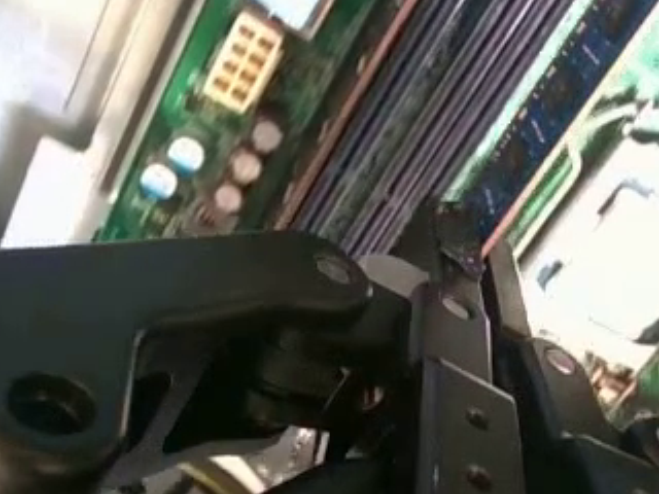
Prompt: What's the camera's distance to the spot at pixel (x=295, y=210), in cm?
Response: Estimated at 20.3 cm.

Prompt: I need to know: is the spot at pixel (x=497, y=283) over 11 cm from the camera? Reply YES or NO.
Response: YES.

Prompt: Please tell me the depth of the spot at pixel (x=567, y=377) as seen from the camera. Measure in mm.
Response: 120 mm, roughly.

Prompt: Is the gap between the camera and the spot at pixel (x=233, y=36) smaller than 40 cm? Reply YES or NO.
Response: YES.

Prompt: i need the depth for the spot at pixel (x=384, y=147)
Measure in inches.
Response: That's 7.4 in.

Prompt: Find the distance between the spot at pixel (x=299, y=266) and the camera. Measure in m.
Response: I'd estimate 0.112 m.

